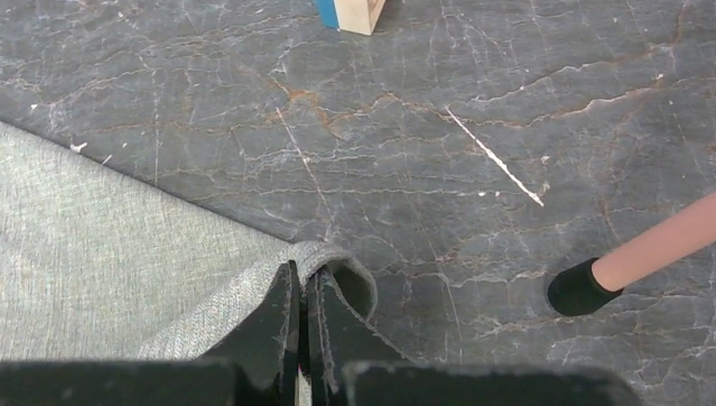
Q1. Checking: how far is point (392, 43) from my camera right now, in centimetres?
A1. Roughly 27.0 cm from the viewpoint.

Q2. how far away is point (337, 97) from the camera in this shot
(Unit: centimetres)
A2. Somewhere near 26.3 cm.

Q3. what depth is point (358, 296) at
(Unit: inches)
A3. Its depth is about 7.7 in.

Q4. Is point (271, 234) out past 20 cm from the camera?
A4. yes

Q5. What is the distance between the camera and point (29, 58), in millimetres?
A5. It's about 292 mm away.

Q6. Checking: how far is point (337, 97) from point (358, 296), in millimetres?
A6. Around 117 mm.

